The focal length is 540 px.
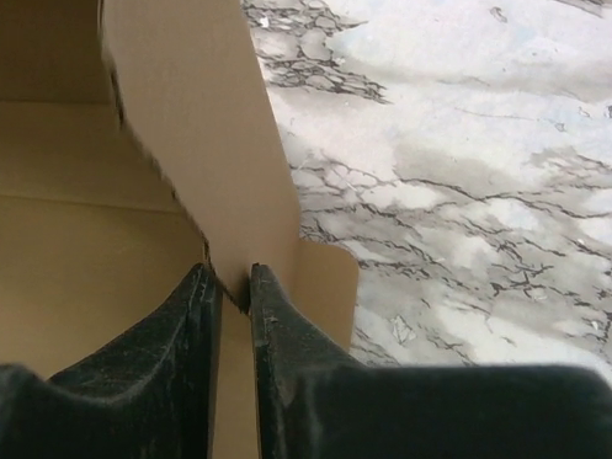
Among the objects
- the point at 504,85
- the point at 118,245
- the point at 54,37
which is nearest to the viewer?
the point at 54,37

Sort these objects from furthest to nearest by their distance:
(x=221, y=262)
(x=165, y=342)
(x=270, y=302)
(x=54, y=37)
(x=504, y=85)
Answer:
(x=504, y=85), (x=54, y=37), (x=221, y=262), (x=270, y=302), (x=165, y=342)

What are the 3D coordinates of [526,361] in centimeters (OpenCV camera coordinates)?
(8.3, 5.0, 21.3)

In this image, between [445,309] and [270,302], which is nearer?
[270,302]

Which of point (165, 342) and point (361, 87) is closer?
point (165, 342)

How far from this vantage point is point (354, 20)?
0.983ft

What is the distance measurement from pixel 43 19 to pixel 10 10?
1.3cm

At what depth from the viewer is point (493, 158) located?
0.829 ft

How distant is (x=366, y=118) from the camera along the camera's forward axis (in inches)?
10.60

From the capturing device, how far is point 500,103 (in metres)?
0.27

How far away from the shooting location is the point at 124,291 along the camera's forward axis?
24.0 cm

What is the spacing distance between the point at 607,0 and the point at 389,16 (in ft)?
0.36

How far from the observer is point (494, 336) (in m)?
0.22

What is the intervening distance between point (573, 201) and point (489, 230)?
38mm

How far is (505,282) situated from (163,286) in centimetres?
14.7

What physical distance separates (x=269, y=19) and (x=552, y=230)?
0.622ft

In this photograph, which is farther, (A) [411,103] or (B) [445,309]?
(A) [411,103]

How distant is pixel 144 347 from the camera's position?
0.09 m

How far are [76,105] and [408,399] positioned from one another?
28.1 centimetres

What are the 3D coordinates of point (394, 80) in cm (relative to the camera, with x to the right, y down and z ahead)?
(4.5, -7.7, 27.8)

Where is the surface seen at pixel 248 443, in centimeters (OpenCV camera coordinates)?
(-2.3, 8.2, 20.6)

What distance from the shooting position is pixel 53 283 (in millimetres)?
243

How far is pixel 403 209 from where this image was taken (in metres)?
0.24
